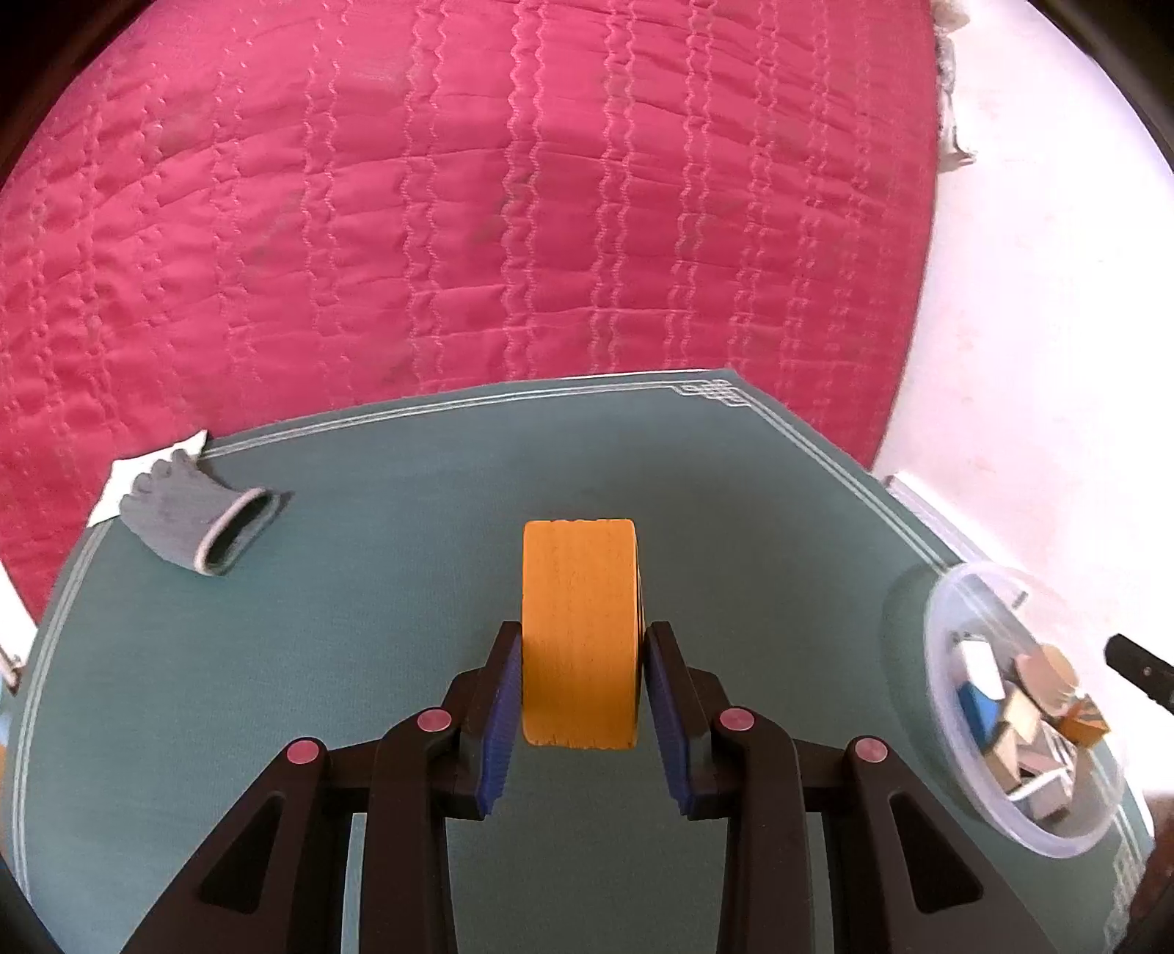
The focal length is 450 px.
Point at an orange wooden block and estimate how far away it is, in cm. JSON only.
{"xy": [580, 574], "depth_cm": 11.0}
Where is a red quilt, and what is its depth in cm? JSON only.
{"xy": [275, 210], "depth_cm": 27.2}
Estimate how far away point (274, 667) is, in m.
0.186
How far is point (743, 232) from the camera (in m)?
0.460
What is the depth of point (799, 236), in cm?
48.3
